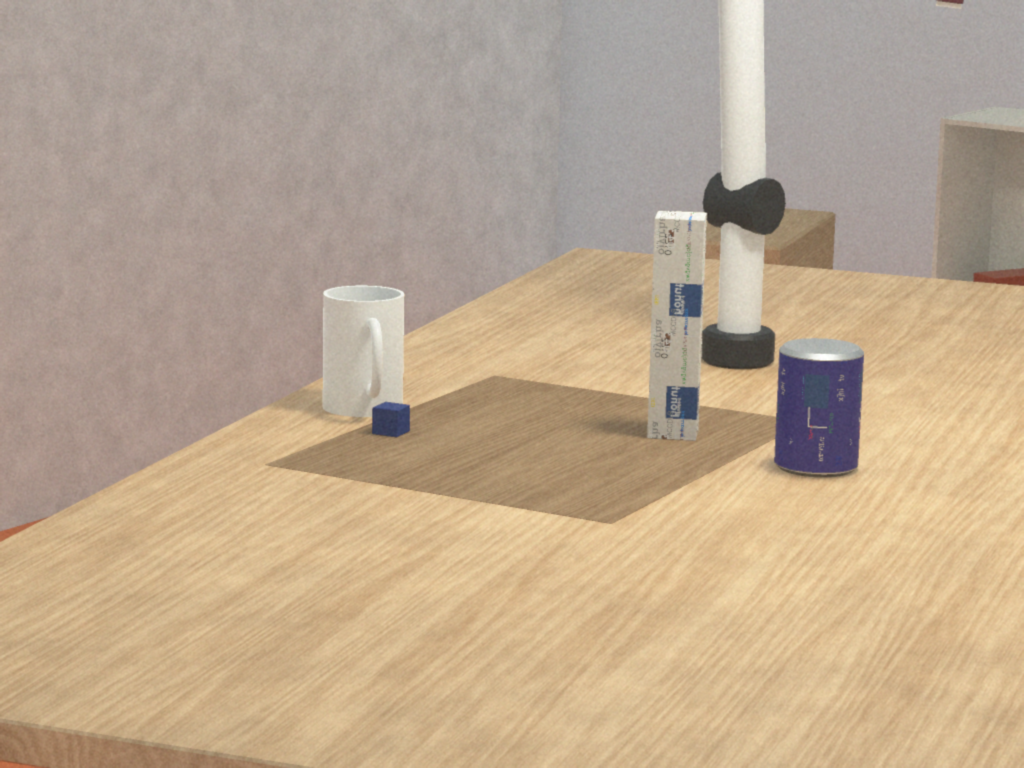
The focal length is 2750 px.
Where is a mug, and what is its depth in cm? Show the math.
Location: (362, 349)
Opposite edges: (323, 351), (403, 351)
Size in pixels = 403 - 323 = 80 px
Physical size ≈ 7.5 cm
Distance from the camera = focal length · physical size / size in pixels = 2750 · 7.5 / 80 = 257.8 cm
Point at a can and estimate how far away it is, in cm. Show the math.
Location: (818, 407)
Opposite edges: (815, 476), (822, 338)
Size in pixels = √((822 - 815)² + (476 - 338)²) = 138 px
Physical size ≈ 12.2 cm
Distance from the camera = focal length · physical size / size in pixels = 2750 · 12.2 / 138 = 243.1 cm
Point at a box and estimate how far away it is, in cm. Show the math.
Location: (676, 325)
Opposite edges: (672, 439), (680, 212)
Size in pixels = √((680 - 672)² + (439 - 212)²) = 227 px
Physical size ≈ 21.0 cm
Distance from the camera = focal length · physical size / size in pixels = 2750 · 21.0 / 227 = 254.4 cm
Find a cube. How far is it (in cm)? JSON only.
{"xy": [391, 419], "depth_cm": 249.4}
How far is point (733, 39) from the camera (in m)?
2.727
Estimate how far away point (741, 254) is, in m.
2.787
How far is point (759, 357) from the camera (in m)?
2.800
